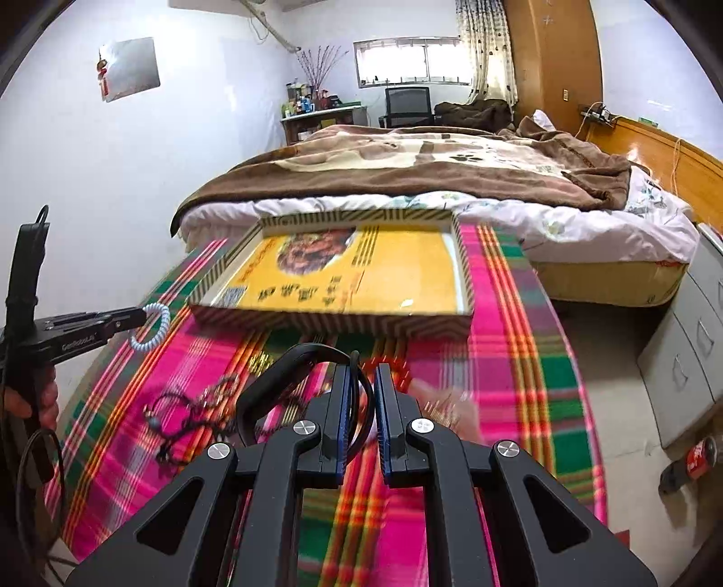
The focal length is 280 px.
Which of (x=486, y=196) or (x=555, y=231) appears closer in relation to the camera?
(x=555, y=231)

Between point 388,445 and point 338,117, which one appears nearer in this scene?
point 388,445

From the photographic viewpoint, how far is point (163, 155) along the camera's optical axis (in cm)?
113.5

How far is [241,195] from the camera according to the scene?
2.519 ft

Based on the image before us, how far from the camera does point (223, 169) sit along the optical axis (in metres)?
1.645

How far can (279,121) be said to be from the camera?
2147 mm

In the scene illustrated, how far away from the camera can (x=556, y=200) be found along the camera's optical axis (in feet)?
2.013

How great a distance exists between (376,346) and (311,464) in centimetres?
19.8

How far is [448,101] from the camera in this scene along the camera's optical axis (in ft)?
6.716

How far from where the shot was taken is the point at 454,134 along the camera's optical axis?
4.853 ft

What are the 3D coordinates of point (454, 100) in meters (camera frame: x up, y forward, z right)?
(1.940, 2.025, 0.913)

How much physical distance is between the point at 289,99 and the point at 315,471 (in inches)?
121.79

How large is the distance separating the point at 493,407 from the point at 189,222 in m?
0.967

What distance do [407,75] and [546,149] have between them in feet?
5.801

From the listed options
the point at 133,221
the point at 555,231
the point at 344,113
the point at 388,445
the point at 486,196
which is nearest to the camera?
the point at 388,445

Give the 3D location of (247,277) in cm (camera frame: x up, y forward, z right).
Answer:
(3.6, 37.4, -16.0)

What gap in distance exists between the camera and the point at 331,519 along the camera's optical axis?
0.476 ft
